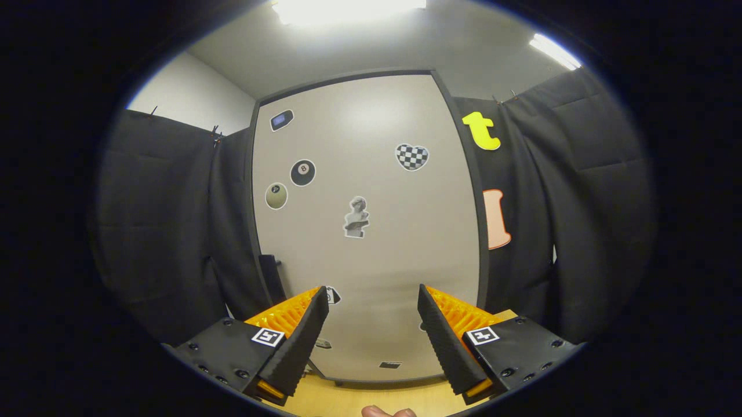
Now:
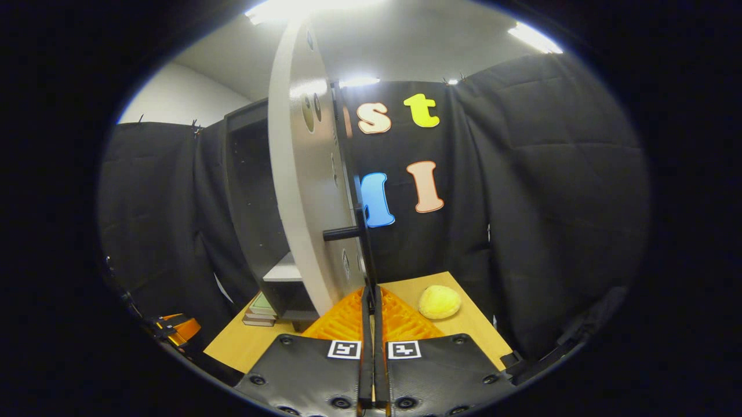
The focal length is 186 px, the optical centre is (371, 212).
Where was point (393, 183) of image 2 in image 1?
hidden
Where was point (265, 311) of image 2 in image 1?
hidden
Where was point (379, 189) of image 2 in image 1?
hidden
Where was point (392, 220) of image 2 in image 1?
hidden
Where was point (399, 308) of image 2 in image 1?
on the gripper
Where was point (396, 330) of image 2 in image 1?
on the gripper
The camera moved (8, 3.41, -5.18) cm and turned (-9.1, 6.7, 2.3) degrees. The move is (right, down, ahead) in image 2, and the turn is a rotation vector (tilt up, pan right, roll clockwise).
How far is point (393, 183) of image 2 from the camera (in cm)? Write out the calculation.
In image 1: hidden, so can't triangulate
Depth ≈ 97.1 cm
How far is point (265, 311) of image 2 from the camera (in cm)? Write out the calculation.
In image 1: hidden, so can't triangulate
Depth ≈ 60.4 cm
